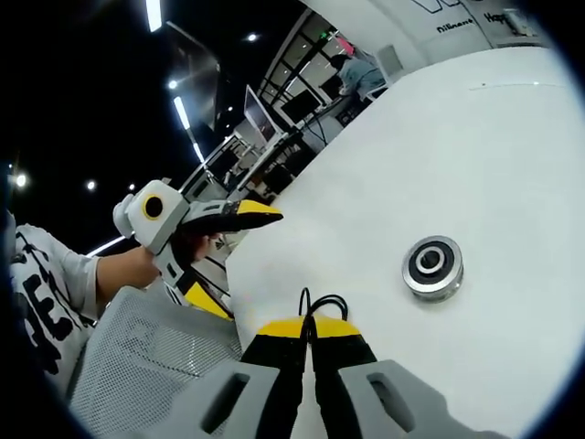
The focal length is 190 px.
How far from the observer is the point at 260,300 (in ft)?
0.798

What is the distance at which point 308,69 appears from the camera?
292.2 cm

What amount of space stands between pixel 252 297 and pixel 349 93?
7.105 ft

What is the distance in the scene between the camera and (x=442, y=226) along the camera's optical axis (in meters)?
0.125

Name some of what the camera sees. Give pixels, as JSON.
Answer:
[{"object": "rubber ring", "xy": [322, 305]}]

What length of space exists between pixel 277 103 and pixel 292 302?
16.178ft

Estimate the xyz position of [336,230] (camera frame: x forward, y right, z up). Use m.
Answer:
(0.232, 0.043, -0.007)

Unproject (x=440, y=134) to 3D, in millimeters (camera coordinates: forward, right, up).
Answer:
(197, 193, 125)

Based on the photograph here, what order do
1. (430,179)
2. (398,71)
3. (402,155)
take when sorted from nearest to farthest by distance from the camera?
(430,179) < (402,155) < (398,71)

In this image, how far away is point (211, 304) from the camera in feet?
0.496

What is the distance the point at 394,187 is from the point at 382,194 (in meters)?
0.017

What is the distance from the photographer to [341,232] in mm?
224

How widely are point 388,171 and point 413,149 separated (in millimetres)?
53

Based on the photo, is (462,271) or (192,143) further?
(192,143)

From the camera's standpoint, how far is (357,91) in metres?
1.632

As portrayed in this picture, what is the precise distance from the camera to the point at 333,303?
15.8 centimetres

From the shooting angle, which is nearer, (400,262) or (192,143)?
(400,262)

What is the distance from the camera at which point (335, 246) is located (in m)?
0.213
